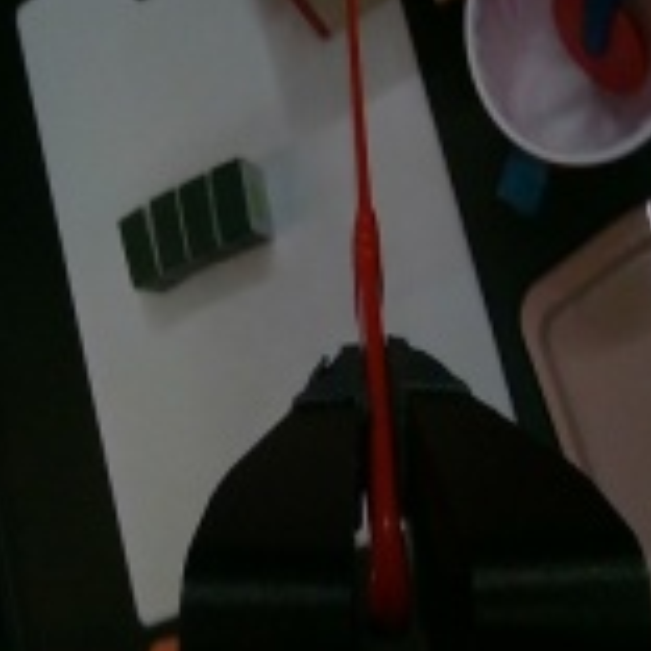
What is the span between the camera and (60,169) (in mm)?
486

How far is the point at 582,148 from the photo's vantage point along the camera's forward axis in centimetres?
33.6

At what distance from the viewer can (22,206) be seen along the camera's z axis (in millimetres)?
494

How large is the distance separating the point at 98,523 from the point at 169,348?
0.110m

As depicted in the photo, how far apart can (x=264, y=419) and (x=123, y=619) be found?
0.501 feet

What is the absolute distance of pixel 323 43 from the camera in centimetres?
43.5

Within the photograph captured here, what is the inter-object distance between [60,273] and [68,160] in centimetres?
6.4

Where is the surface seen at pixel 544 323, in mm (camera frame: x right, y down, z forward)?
(131, -1, 392)

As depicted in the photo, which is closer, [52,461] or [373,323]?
[373,323]

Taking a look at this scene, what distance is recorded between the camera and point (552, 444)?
1.300ft

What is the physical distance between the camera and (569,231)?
395 mm

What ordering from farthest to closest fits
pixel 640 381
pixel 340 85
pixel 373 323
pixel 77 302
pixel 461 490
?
pixel 77 302 → pixel 340 85 → pixel 640 381 → pixel 373 323 → pixel 461 490

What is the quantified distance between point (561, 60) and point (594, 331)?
0.122m

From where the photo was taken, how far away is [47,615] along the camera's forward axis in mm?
484

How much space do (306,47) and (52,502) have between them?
1.014 feet

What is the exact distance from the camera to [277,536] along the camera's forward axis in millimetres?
78

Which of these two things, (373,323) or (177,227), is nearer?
(373,323)

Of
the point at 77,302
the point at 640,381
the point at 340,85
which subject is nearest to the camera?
the point at 640,381

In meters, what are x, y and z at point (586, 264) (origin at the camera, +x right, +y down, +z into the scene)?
(0.153, -0.027, 0.381)

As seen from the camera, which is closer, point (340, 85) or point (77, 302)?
point (340, 85)

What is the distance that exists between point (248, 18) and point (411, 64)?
11.8 cm

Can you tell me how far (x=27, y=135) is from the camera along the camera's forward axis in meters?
0.494

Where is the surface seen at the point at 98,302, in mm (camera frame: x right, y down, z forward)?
(-167, -13, 476)
